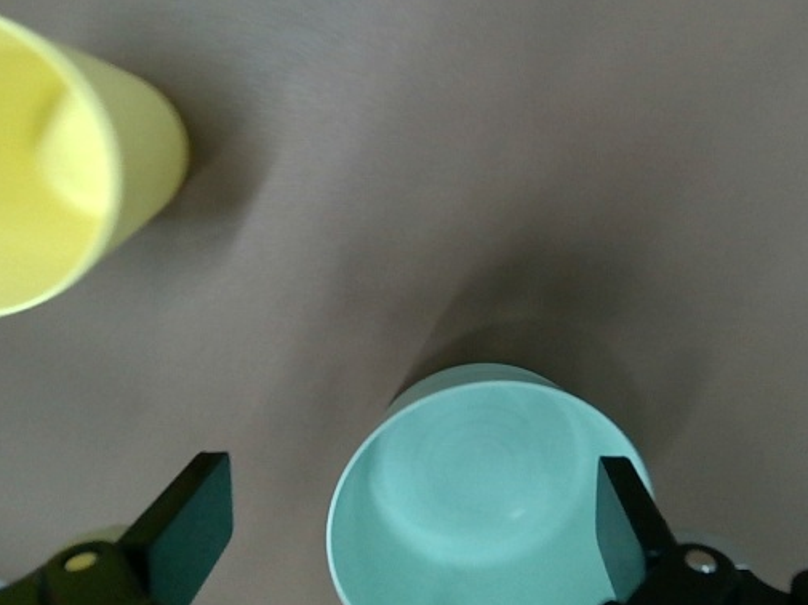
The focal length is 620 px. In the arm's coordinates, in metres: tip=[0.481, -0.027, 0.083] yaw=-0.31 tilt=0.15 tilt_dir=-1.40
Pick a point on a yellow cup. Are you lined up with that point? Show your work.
Yellow cup: pixel (28, 162)
Spot straight below the gripper: (415, 353)
Gap right in the image ~ -0.125 m
Gap up in the image ~ 0.078 m
Image right, in the arm's axes = (cos(yaw), sin(yaw)) = (cos(-0.31), sin(-0.31)) = (0.952, -0.305)
Image up, in the arm's axes = (-sin(yaw), cos(yaw)) = (0.305, 0.952)
Move = gap right * image right + gap up * image up = -0.125 * (0.952, -0.305) + 0.078 * (0.305, 0.952) = (-0.095, 0.112) m
Target = tip + move = (0.481, -0.027) + (-0.095, 0.112) = (0.386, 0.085) m
Length of the move = sqrt((-0.095)**2 + 0.112**2) = 0.147 m
Lined up (within 0.02 m)? 0.147 >= 0.02, so no
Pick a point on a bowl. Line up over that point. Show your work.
Bowl: pixel (476, 498)
Spot straight below the gripper: (415, 353)
Gap right in the image ~ 0.022 m
Gap up in the image ~ -0.063 m
Image right, in the arm's axes = (cos(yaw), sin(yaw)) = (cos(-0.31), sin(-0.31)) = (0.952, -0.305)
Image up, in the arm's axes = (-sin(yaw), cos(yaw)) = (0.305, 0.952)
Move = gap right * image right + gap up * image up = 0.022 * (0.952, -0.305) + (-0.063) * (0.305, 0.952) = (0.002, -0.067) m
Target = tip + move = (0.481, -0.027) + (0.002, -0.067) = (0.483, -0.094) m
Length of the move = sqrt(0.002**2 + (-0.067)**2) = 0.067 m
Lined up before moving (within 0.02 m)? 0.067 >= 0.02, so no
